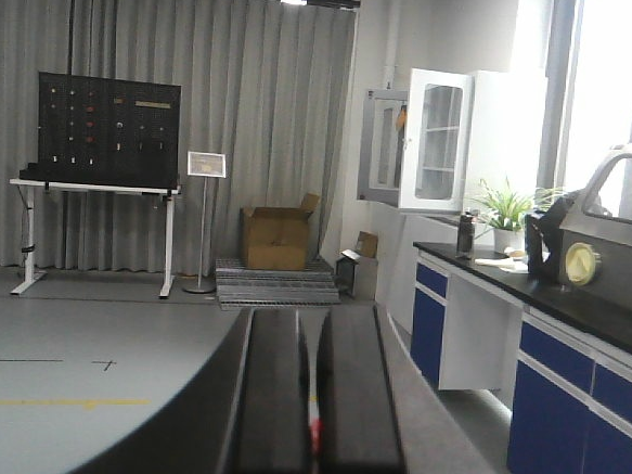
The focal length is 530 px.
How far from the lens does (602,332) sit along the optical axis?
158.4cm

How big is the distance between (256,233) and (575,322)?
113.79 inches

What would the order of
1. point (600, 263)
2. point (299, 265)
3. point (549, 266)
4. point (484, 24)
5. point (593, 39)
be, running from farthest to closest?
point (299, 265) → point (484, 24) → point (593, 39) → point (549, 266) → point (600, 263)

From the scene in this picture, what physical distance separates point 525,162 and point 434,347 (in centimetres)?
118.1

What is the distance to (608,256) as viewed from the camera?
1803mm

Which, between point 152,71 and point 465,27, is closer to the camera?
point 465,27

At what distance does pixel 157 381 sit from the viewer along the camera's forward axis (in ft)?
8.759

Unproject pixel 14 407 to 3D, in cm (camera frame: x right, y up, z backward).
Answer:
(-127.2, -71.7, -231.7)

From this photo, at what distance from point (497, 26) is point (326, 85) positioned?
1616 mm

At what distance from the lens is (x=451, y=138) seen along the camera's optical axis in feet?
9.758

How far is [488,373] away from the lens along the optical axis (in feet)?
8.883

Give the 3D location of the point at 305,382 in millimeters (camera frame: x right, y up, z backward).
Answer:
(-2, -24, -90)

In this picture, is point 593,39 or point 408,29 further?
point 408,29

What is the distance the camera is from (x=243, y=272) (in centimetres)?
426.6

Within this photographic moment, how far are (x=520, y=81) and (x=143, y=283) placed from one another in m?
3.161

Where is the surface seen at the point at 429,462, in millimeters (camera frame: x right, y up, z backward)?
(15, -29, -71)

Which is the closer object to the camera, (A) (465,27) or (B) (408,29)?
(A) (465,27)

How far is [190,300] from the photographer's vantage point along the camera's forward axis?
158.52 inches

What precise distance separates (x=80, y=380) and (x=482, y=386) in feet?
6.399

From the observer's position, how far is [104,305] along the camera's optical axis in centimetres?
376.4

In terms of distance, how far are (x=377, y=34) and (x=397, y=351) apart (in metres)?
4.936

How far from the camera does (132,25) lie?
4.388 m

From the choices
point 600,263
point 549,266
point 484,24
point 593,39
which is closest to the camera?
point 600,263
